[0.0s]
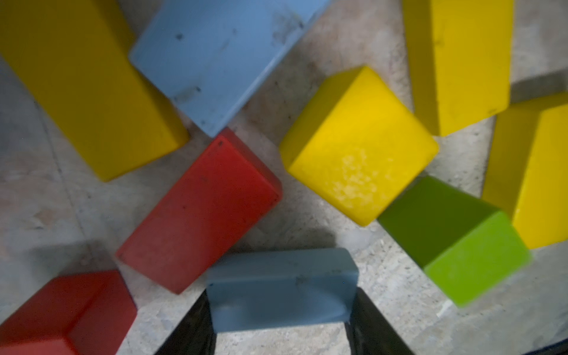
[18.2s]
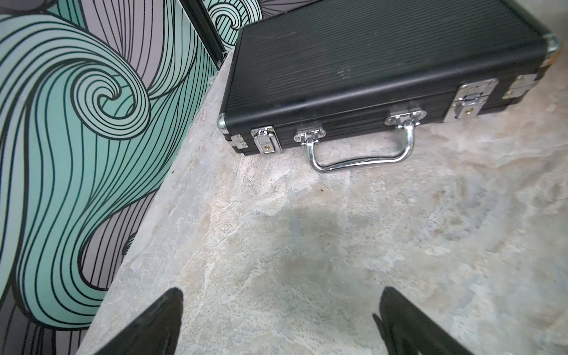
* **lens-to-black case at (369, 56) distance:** 20.0 cm
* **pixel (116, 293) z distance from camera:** 23.2 cm
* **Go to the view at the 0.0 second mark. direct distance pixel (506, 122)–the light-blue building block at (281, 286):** 10.8 cm
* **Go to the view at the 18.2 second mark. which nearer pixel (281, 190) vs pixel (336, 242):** pixel (336, 242)
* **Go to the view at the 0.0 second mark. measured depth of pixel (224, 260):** 8.7 cm
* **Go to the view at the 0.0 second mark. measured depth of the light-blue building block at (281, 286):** 7.9 cm
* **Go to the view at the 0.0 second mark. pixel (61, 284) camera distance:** 8.8 cm
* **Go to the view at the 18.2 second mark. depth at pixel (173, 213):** 26.7 cm
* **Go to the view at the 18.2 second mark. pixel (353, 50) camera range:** 21.1 cm
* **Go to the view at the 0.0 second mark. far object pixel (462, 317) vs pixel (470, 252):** pixel (462, 317)
